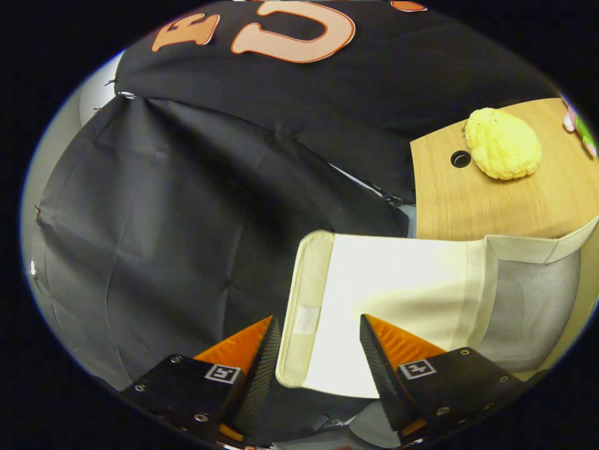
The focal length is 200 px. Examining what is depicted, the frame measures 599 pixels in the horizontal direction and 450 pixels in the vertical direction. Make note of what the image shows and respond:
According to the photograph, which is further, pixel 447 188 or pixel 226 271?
pixel 226 271

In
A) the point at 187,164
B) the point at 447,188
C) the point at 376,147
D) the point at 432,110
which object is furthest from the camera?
the point at 376,147

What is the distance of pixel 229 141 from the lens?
646mm

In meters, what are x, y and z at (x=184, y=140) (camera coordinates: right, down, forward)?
(-0.421, -0.348, 0.597)

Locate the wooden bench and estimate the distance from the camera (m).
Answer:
[492,206], 0.259 m

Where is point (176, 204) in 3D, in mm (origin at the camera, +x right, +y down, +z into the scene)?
(-376, -76, 545)

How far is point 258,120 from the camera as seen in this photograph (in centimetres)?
66.0

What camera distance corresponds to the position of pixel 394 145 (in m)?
0.638

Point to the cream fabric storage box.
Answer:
(530, 293)

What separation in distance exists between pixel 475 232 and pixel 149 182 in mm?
888

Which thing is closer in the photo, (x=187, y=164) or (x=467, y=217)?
(x=467, y=217)

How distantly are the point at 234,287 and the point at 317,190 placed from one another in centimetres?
46.5

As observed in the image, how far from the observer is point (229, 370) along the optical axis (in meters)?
0.061

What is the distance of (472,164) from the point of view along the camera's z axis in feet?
1.034

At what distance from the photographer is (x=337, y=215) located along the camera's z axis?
754 mm

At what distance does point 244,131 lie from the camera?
658 mm

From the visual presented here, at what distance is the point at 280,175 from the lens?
0.691 metres

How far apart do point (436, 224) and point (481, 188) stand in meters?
0.143

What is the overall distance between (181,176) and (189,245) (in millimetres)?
254
